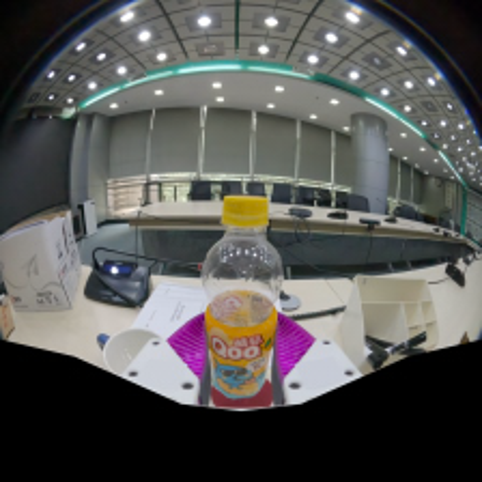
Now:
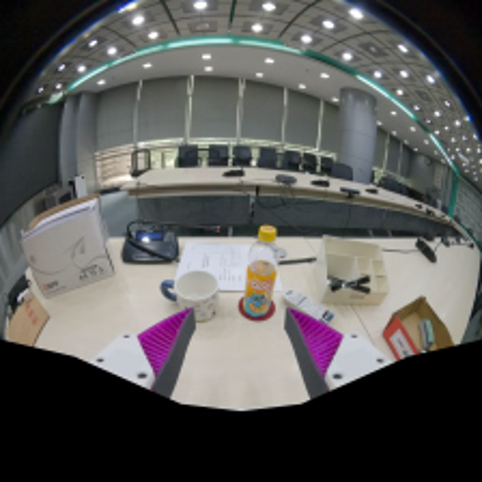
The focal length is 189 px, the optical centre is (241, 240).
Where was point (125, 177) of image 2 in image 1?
[136, 208]
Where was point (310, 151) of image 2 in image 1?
[325, 186]
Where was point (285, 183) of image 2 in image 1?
[299, 217]
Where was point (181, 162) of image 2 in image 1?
[194, 197]
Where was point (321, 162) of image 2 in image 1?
[336, 197]
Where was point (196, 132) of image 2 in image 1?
[210, 167]
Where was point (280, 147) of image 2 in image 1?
[295, 183]
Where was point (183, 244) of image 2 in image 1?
[156, 284]
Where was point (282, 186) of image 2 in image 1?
[296, 219]
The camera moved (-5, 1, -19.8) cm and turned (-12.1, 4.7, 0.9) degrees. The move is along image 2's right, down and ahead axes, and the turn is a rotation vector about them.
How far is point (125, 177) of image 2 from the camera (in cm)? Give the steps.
In image 1: (136, 208)
Lens distortion: too large to triangulate
Depth by eye ≈ 416.0 cm
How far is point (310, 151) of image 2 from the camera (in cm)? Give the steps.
In image 1: (325, 186)
Lens distortion: too large to triangulate
Depth by eye ≈ 531.3 cm
